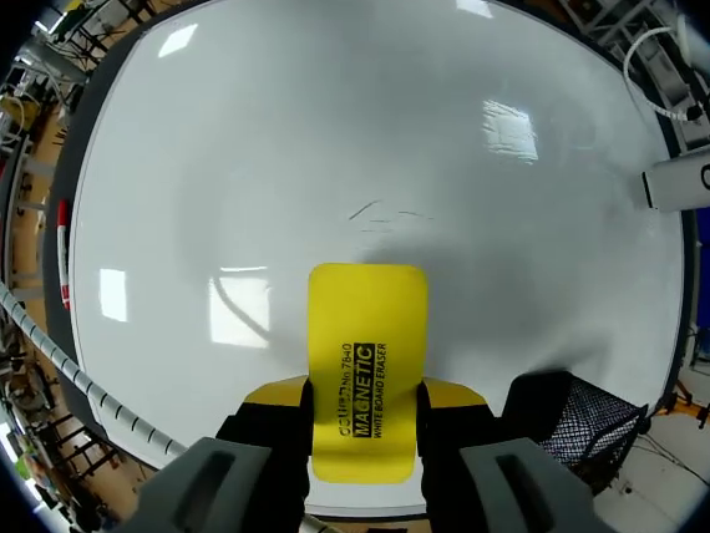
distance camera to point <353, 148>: 6.6 inches
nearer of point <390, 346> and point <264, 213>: point <390, 346>
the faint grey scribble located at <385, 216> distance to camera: 6.5 inches
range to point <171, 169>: 6.6 inches
